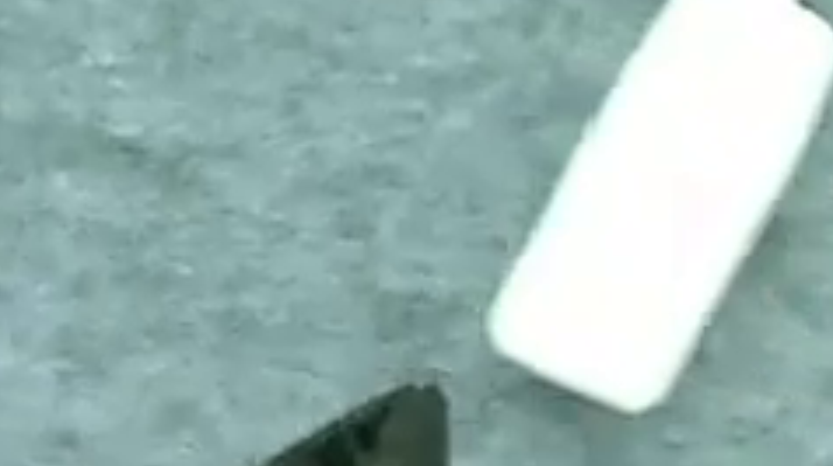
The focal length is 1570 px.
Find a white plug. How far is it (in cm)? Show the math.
Position in the image: (687, 159)
Endpoints: (595, 114), (773, 211)
Span in the image = sqrt((773 - 595)^2 + (211 - 114)^2) = 203 px
Physical span: about 2.3 cm
Distance = focal length * physical span / span in the image = 1570 * 2.3 / 203 = 17.8 cm
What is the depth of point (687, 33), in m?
0.178
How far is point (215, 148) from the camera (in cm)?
20.0
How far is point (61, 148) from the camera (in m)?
0.200
